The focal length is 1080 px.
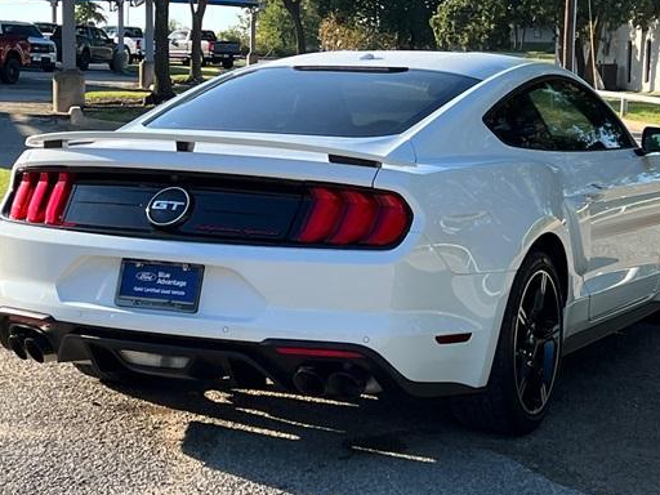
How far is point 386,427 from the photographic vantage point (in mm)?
4733

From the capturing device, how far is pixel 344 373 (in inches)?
155

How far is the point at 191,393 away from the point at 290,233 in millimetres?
1512

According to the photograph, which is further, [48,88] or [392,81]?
[48,88]

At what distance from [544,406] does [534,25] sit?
140ft

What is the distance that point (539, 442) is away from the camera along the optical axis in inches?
180

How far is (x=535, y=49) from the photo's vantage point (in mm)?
66885

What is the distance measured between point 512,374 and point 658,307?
2140 millimetres

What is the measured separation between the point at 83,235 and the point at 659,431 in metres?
2.62

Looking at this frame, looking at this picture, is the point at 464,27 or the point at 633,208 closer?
the point at 633,208

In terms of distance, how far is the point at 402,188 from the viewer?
3918mm

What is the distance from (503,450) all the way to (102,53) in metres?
44.6

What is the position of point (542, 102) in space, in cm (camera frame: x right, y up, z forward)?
(104, 71, 527)

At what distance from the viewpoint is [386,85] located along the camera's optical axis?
16.4ft

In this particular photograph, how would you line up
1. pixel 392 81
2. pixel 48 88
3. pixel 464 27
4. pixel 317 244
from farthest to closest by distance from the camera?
pixel 464 27 > pixel 48 88 > pixel 392 81 > pixel 317 244

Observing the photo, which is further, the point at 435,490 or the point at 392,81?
the point at 392,81

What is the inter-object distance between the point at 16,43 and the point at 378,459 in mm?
32441

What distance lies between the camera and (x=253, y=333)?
3950 mm

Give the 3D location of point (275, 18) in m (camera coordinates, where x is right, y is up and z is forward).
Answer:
(-3.82, 15.97, 75.44)

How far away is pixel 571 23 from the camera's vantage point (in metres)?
28.3

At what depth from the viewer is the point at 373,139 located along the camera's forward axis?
14.2ft

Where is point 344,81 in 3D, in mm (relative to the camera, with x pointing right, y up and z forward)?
(71, 788, 5130)

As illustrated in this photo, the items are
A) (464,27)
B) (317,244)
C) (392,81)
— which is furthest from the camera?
(464,27)
